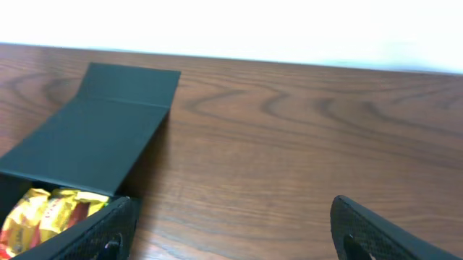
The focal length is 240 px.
**Question:** Suppose the image is cut in two down the middle and only the left piece is saved. Is the yellow packet located at (23,219) in the saved piece?
Options: no | yes
**Answer:** yes

**Question:** With y growing downward, would a filter keeping objects whose y is smaller than the y of the yellow packet located at (23,219) keep the lid located at (79,152)?
Options: yes | no
**Answer:** yes

**Question:** Of the two sideways gaps around the yellow packet located at (23,219), is the gap to the left border the larger one?
Options: yes | no
**Answer:** no

